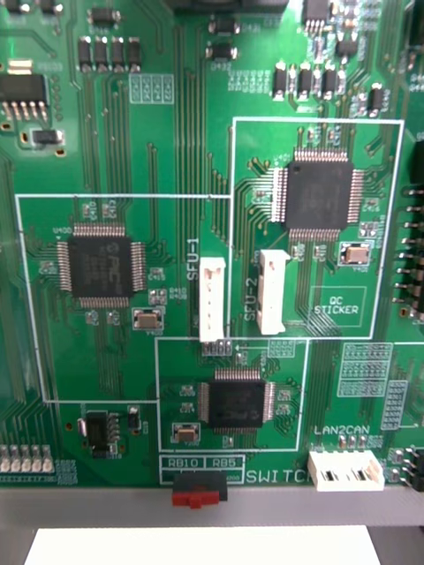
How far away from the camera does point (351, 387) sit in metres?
0.062

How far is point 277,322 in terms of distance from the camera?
5.4 centimetres

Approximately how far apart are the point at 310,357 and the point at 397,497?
0.125ft

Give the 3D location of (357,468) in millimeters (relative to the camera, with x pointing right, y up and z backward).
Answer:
(28, -35, -65)

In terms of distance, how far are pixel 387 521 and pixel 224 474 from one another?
0.037m

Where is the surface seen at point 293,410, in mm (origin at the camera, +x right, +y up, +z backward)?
(16, -23, -64)

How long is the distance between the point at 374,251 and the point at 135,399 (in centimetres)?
4.8

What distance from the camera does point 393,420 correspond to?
6.5 cm

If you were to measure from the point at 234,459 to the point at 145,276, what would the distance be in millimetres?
40

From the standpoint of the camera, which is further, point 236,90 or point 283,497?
point 283,497

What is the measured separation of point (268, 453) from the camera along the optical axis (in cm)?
6.6

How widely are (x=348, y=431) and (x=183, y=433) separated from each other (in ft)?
0.102

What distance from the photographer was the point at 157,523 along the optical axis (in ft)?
0.232

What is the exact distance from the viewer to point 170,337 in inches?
2.32

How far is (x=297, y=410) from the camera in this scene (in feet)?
0.209

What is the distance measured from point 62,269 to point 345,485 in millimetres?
62

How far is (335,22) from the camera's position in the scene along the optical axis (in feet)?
0.153

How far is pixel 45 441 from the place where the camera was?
0.065 metres

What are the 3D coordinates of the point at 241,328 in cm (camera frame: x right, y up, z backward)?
(0.6, -0.8, -5.9)
